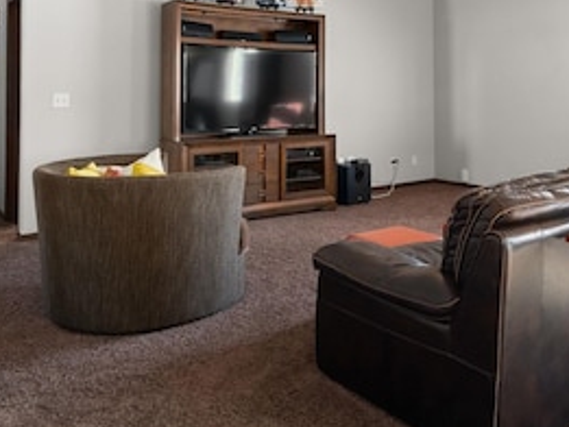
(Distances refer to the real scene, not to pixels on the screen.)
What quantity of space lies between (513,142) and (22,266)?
4730 mm

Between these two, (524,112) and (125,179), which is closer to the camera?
(125,179)

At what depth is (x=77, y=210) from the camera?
3.01 m

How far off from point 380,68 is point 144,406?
513 centimetres

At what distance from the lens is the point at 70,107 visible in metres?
5.19

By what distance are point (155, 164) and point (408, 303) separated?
1984 millimetres

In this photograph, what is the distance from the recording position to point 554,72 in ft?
18.1

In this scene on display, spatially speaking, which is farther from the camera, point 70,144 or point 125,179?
point 70,144

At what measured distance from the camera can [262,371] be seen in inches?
103

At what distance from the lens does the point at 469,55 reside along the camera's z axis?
254 inches

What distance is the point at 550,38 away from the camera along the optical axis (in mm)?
5486

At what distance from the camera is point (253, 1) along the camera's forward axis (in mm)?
5534

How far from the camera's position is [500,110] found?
6.17 m

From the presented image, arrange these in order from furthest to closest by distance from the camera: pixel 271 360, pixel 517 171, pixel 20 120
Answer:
pixel 517 171
pixel 20 120
pixel 271 360

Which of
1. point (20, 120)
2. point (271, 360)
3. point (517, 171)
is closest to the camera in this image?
point (271, 360)

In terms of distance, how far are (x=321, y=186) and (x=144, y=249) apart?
3145 mm

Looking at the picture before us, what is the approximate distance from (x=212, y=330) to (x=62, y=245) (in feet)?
2.76

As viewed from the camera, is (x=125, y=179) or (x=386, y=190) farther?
(x=386, y=190)

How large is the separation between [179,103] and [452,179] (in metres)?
3.56

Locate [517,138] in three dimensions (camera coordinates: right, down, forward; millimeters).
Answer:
(2612, -837, 6024)

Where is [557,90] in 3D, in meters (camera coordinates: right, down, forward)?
(2.86, -1.28, 5.51)

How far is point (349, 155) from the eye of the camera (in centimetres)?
663

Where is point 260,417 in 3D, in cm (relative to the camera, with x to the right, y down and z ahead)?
(-6, 71, 229)
